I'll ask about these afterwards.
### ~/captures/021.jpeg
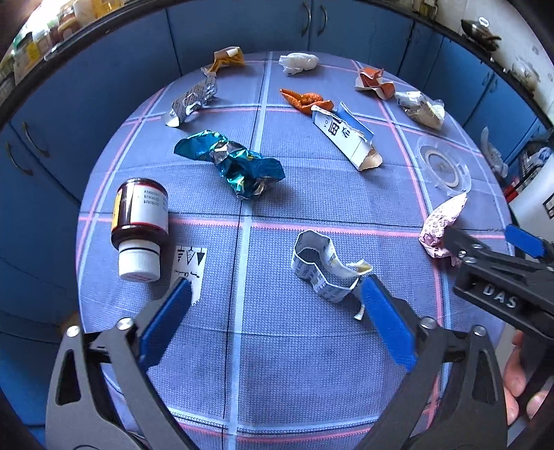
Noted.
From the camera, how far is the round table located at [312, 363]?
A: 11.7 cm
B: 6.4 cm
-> A
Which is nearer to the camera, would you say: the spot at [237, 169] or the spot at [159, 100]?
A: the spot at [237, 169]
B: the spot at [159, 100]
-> A
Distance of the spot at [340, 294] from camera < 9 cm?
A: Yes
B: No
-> B
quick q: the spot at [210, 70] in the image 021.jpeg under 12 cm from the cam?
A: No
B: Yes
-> A
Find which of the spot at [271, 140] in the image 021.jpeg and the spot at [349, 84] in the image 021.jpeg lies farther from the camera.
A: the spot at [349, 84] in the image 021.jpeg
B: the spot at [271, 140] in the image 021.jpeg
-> A
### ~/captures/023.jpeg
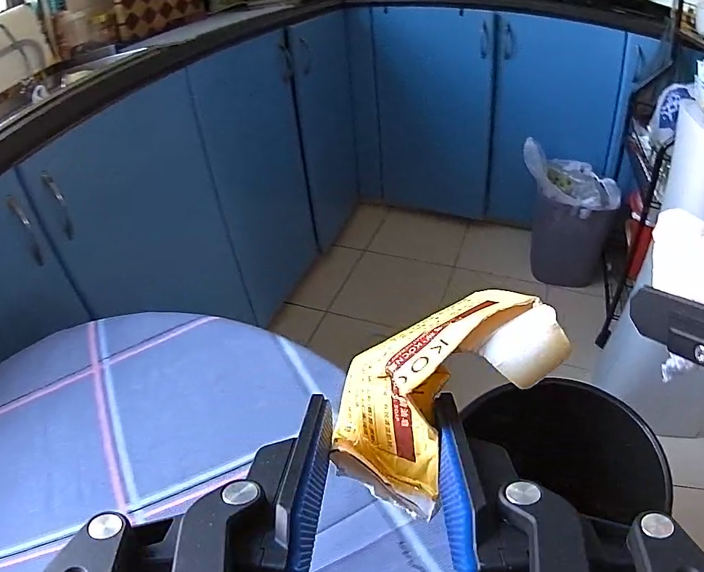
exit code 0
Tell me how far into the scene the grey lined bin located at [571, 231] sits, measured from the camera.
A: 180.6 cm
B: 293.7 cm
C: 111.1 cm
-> C
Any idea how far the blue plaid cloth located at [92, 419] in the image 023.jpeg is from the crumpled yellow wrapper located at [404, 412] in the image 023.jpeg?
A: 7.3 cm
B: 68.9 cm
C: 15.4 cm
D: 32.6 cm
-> D
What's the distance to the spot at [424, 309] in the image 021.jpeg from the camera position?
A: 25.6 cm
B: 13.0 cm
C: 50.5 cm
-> B
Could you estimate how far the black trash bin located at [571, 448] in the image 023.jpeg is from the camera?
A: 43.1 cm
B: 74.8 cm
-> A
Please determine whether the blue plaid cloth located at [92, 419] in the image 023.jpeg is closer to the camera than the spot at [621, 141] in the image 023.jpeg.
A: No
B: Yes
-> B
